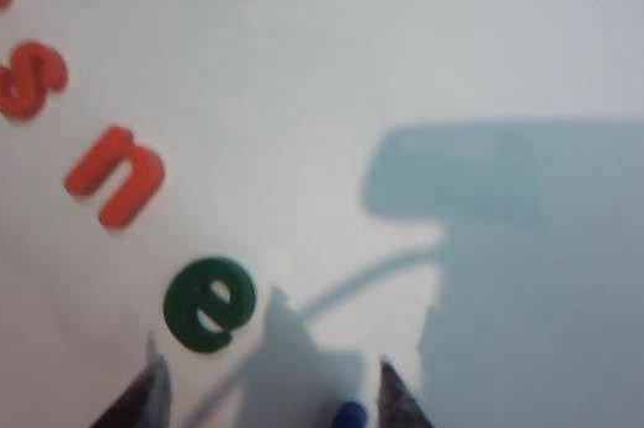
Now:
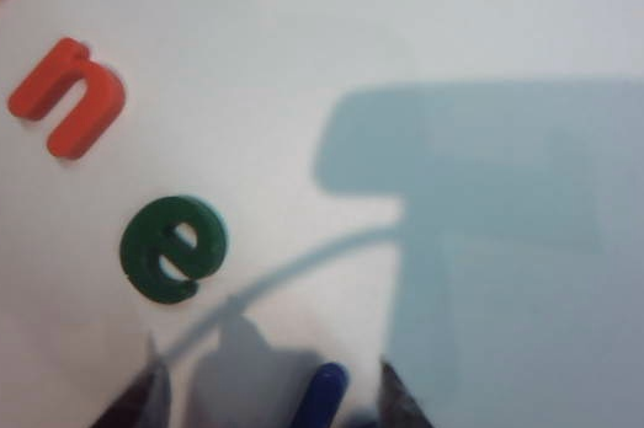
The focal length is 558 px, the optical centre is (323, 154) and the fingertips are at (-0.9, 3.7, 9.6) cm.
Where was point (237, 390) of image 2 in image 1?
out of view
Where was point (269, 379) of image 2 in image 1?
[295, 419]
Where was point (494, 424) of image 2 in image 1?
out of view
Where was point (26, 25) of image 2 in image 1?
[78, 115]
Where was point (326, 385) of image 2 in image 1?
[347, 423]
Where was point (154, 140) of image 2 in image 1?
[190, 209]
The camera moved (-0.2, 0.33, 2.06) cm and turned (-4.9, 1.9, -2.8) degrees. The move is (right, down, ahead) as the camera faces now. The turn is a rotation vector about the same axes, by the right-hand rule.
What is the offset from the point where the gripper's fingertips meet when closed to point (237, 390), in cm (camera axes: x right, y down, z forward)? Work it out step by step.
Match in image 1: out of view, so can't triangulate
Depth by eye ~ 12.6 cm
Right of the camera = (x - centre x) * depth / focal length = (237 - 323) * 12.6 / 558 = -1.9 cm
Down from the camera = (y - centre y) * depth / focal length = (390 - 154) * 12.6 / 558 = 5.3 cm
Offset = (right, down, depth) - fingertips = (-1.9, 5.3, 12.6) - (-0.9, 3.7, 9.6) = (-1.0, 1.6, 3.0) cm
Would closing now pinch that exact spot? no
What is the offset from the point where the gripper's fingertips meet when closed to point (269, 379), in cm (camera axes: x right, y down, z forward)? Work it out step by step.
Match in image 1: (295, 419)
Lens distortion: small
Corrected for the turn = (295, 419) rotated by (4.9, -1.9, 2.8) degrees = (266, 361)
Shift in y = 361 - 379 = -18 px
Pixels from centre = 361 - 154 = 207 px
Depth = (focal length * move down - pixels from centre * move ahead) / shift = (558 * 0.33 - 207 * 2.06) / (-18) = (184.14 - 426.42) / (-18) = -242.28 / (-18) = 13.5 cm
Right of the camera = (x - centre x) * depth / focal length = (269 - 323) * 13.5 / 558 = -1.3 cm
Down from the camera = (y - centre y) * depth / focal length = (379 - 154) * 13.5 / 558 = 5.4 cm
Offset = (right, down, depth) - fingertips = (-1.3, 5.4, 13.5) - (-0.9, 3.7, 9.6) = (-0.4, 1.7, 3.9) cm
Would closing now pinch that exact spot? no
